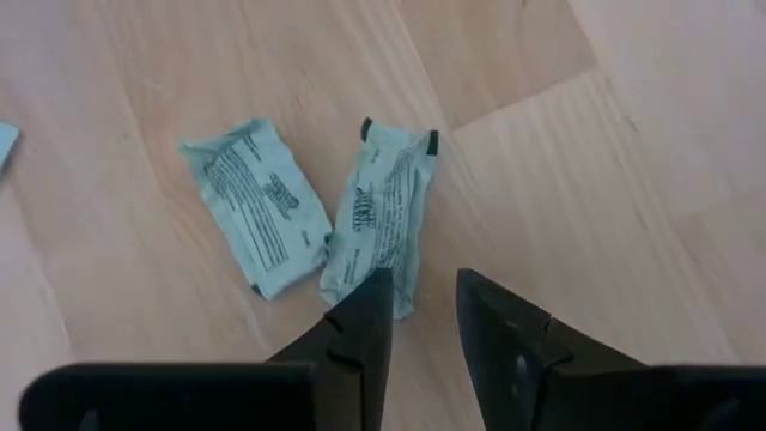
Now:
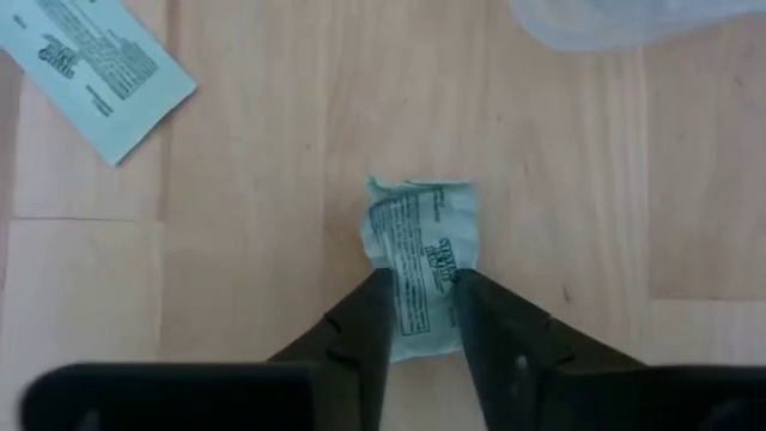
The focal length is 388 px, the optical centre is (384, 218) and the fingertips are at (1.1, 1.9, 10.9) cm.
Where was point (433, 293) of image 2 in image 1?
[282, 223]
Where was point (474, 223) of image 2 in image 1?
[284, 147]
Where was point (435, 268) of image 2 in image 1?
[276, 202]
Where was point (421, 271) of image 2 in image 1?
[267, 208]
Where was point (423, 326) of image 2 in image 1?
[282, 257]
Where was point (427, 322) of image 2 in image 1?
[285, 252]
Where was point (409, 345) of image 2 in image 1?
[274, 271]
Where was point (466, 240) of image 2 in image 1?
[286, 165]
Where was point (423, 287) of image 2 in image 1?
[271, 222]
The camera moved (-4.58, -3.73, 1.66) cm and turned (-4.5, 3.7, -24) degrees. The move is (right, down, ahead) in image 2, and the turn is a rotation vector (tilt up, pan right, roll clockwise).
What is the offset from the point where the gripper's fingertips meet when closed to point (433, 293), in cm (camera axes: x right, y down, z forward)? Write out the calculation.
Match in image 1: (282, 223)
Lens distortion: small
Corrected for the turn = (282, 223) rotated by (4.5, -3.7, 24) degrees = (268, 145)
Shift in x = 268 - 433 = -165 px
Pixels from centre = 268 - 384 = -116 px
Depth = (focal length · move right - pixels from centre · move ahead) / shift = (388 · (-4.58) - (-116) · 1.66) / (-165) = (-1777.04 - (-192.56)) / (-165) = -1584.48 / (-165) = 9.6 cm
Right of the camera = (x - centre x) · depth / focal length = (433 - 384) · 9.6 / 388 = 1.2 cm
Down from the camera = (y - centre y) · depth / focal length = (293 - 218) · 9.6 / 388 = 1.9 cm
From the fingertips = (right, down, depth) - fingertips = (1.2, 1.9, 9.6) - (1.1, 1.9, 10.9) = (0.1, 0.0, -1.3) cm
Would closing now pinch that exact spot? yes
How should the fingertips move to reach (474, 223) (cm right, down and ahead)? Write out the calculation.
Match in image 1: (284, 147)
Lens distortion: small
Corrected for the turn = (284, 147) rotated by (4.5, -3.7, 24) degrees = (301, 73)
Shift in x = 301 - 474 = -173 px
Pixels from centre = 301 - 384 = -83 px
Depth = (focal length · move right - pixels from centre · move ahead) / shift = (388 · (-4.58) - (-83) · 1.66) / (-173) = (-1777.04 - (-137.78)) / (-173) = -1639.26 / (-173) = 9.5 cm
Right of the camera = (x - centre x) · depth / focal length = (474 - 384) · 9.5 / 388 = 2.2 cm
Down from the camera = (y - centre y) · depth / focal length = (223 - 218) · 9.5 / 388 = 0.1 cm
From the fingertips = (right, down, depth) - fingertips = (2.2, 0.1, 9.5) - (1.1, 1.9, 10.9) = (1.1, -1.8, -1.4) cm
Would closing now pinch that exact spot? no
